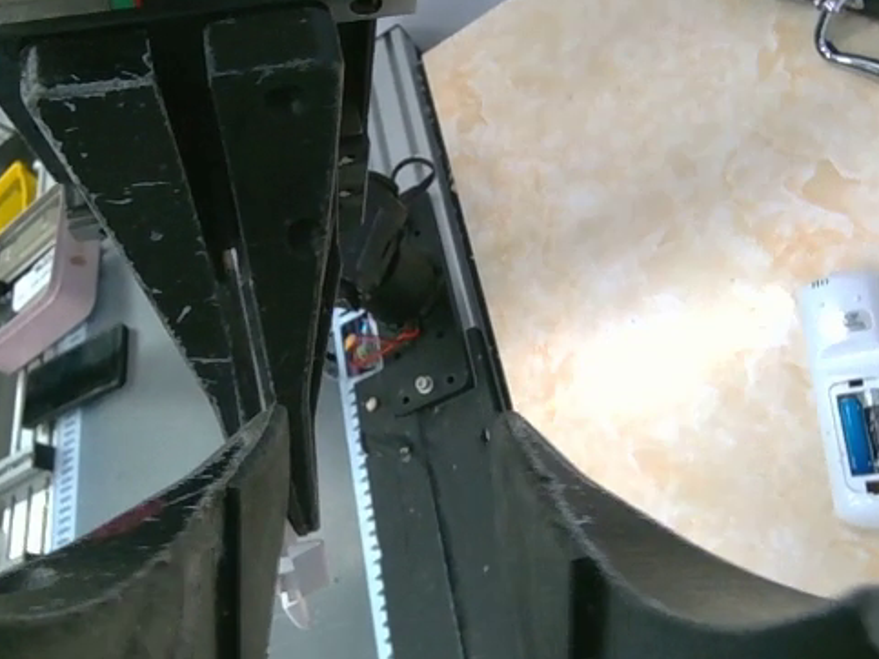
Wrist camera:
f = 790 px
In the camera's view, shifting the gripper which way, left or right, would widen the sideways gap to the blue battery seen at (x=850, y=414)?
left
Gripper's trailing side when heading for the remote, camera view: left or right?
left
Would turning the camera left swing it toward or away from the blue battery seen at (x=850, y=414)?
away from
